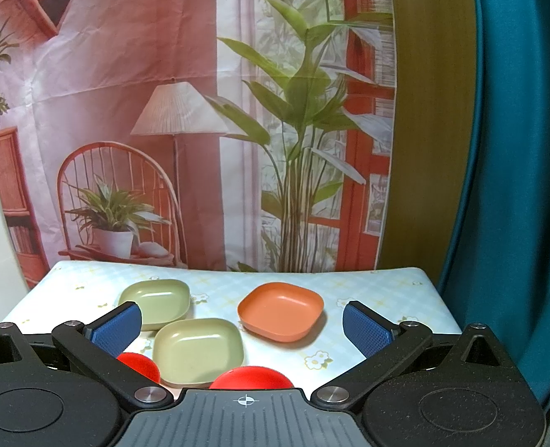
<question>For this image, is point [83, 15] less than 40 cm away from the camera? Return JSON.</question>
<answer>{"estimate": false}</answer>
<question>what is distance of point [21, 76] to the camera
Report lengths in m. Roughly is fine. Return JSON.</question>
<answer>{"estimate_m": 0.59}</answer>
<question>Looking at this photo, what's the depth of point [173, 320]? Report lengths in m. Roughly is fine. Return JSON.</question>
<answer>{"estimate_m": 0.49}</answer>
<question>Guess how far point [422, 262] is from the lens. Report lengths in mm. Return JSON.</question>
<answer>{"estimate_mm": 773}</answer>
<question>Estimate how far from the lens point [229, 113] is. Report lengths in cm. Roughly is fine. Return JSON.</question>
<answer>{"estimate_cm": 63}</answer>
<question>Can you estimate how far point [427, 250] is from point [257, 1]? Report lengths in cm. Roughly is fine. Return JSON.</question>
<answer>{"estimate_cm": 73}</answer>
